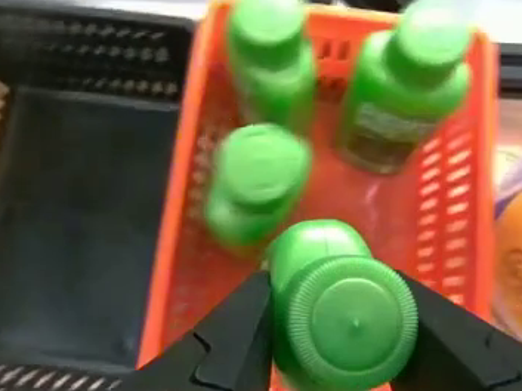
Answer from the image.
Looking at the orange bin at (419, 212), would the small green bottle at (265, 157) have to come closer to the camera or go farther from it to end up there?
farther
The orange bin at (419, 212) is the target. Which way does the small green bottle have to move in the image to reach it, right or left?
right
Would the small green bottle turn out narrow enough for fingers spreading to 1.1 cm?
no
